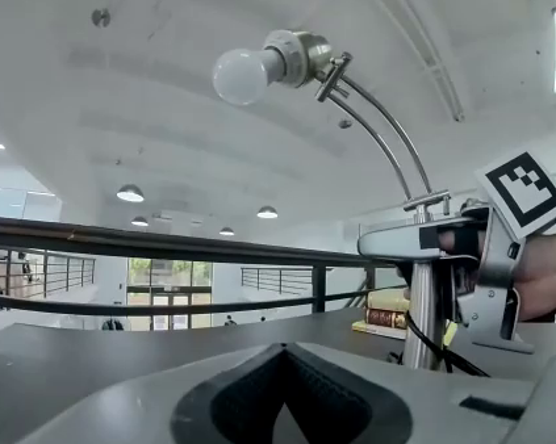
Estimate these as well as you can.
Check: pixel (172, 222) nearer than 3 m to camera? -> no
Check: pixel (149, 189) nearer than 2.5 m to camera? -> no
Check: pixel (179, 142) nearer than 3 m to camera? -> no
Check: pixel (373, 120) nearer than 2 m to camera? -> no
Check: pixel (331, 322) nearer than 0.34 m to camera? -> no
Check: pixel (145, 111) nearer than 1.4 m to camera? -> no
